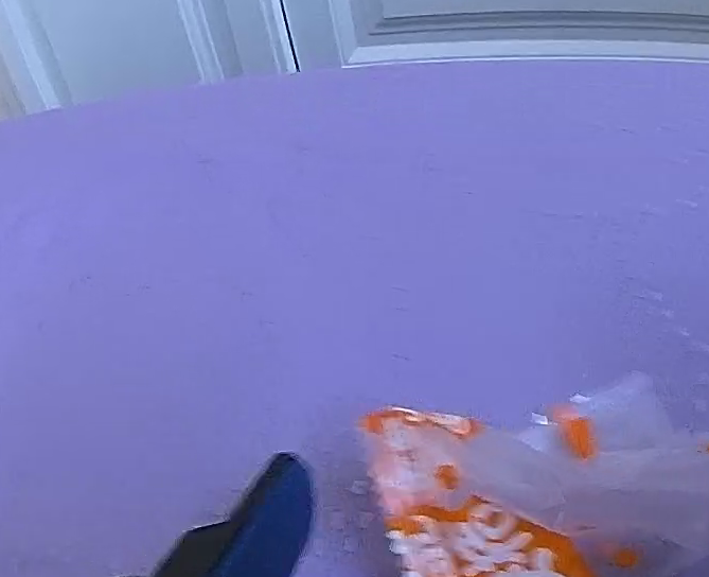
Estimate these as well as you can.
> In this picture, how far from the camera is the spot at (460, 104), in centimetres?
24.4cm
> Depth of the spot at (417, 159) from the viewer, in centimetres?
22.5cm
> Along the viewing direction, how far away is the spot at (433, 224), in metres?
0.200m
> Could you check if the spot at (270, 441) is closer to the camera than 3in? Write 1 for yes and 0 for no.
0
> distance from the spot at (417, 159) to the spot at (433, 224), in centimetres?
3.5cm
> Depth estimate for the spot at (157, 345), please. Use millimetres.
194mm
